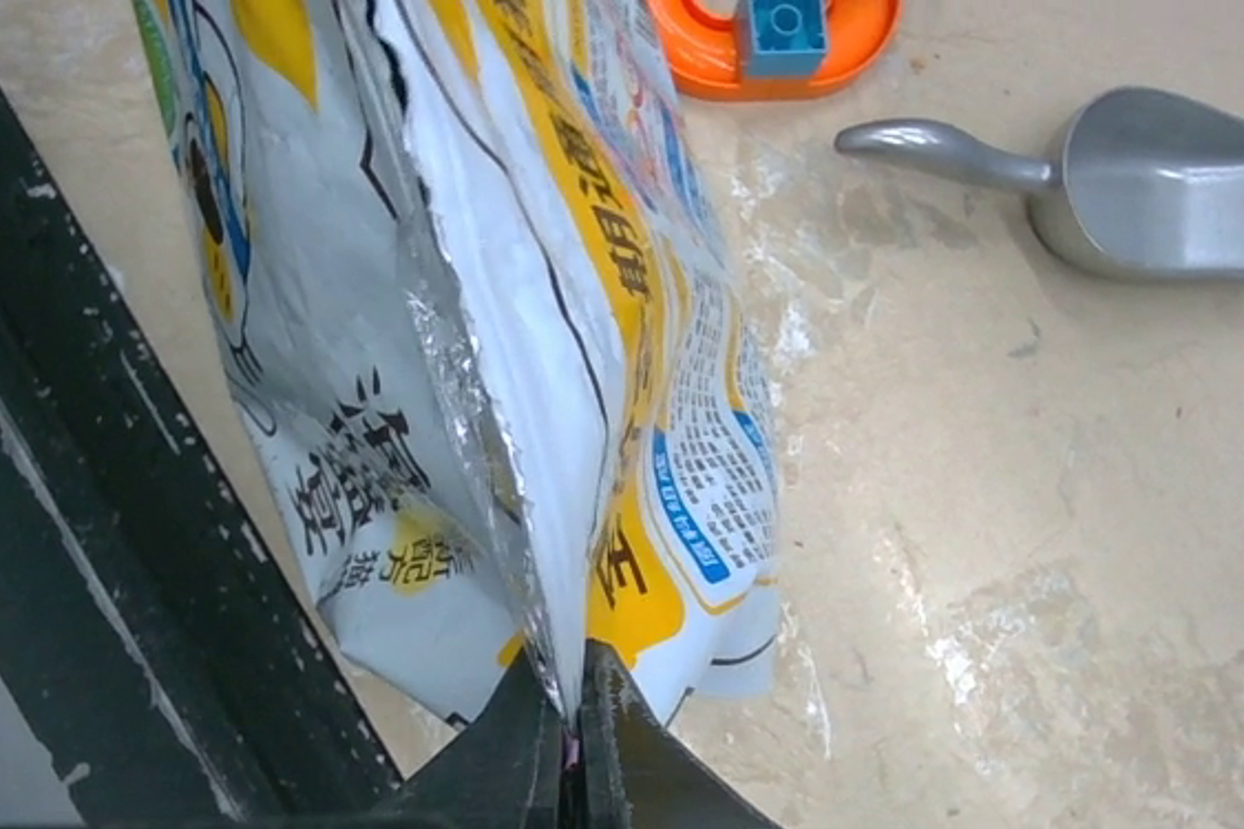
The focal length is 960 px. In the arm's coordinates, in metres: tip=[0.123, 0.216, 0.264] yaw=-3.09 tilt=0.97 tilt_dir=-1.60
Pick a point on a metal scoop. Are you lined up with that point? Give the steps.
Metal scoop: at (1174, 197)
Where the gripper would land if lowered vertically: (511, 699)
Error right in the image ~ 0.290 m
Error up in the image ~ 0.218 m
Image right, in the arm's axes = (cos(yaw), sin(yaw)) = (cos(-3.09), sin(-3.09)) = (-0.999, -0.052)
Image up, in the arm's axes = (-sin(yaw), cos(yaw)) = (0.052, -0.999)
Move = error right * image right + error up * image up = 0.290 * (-0.999, -0.052) + 0.218 * (0.052, -0.999) = (-0.278, -0.233) m
New position = tip + move = (0.123, 0.216) + (-0.278, -0.233) = (-0.155, -0.017) m
Distance to move = sqrt((-0.278)**2 + (-0.233)**2) = 0.363 m
Lined up (within 0.02 m)? 0.363 >= 0.02, so no
